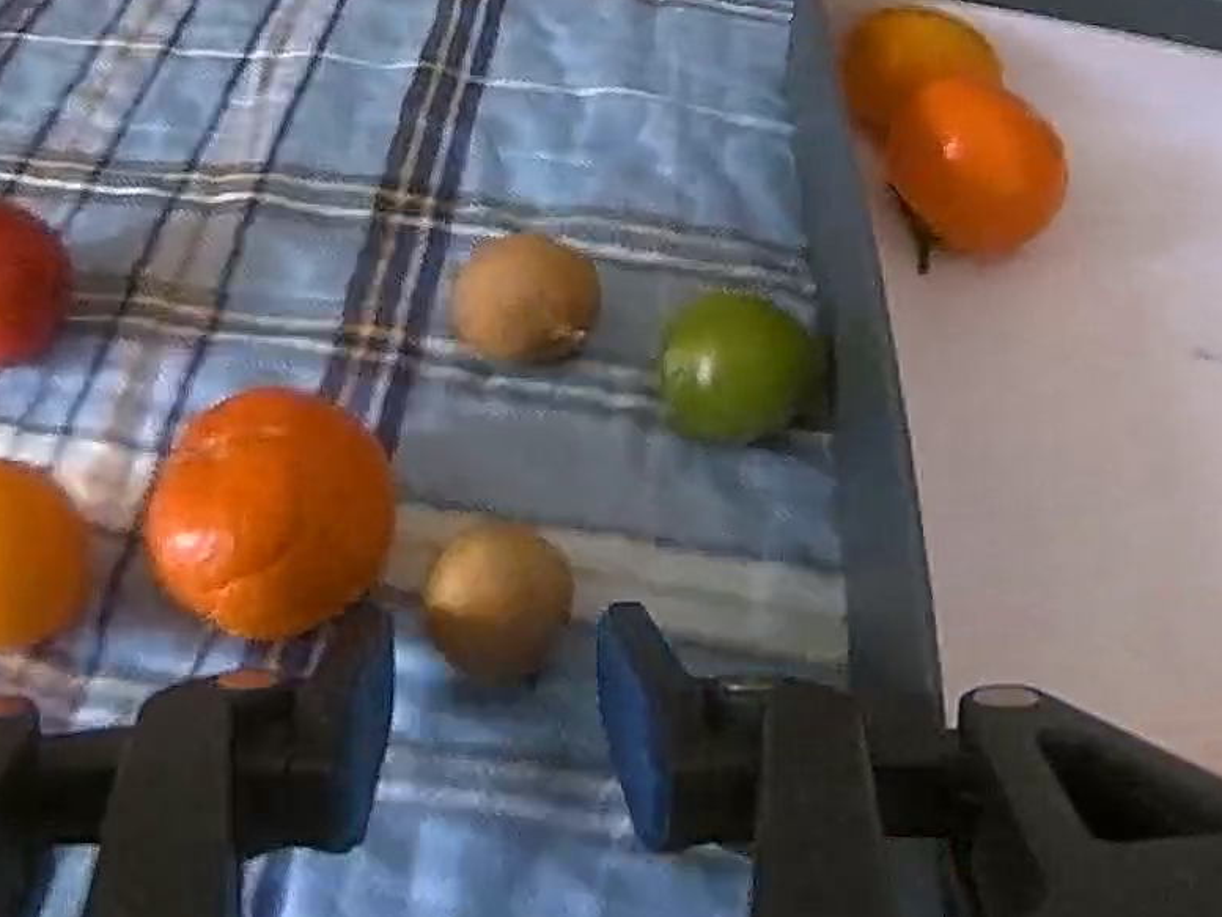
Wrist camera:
Counting pixel columns from the left edge, does the small brown fruit at 499,603 sit in a lower-numbered column than the green fruit at 739,367? yes
If x-coordinates increased from the right edge toward the left edge, would the green fruit at 739,367 have a lower x-coordinate than the small brown fruit at 499,603? yes
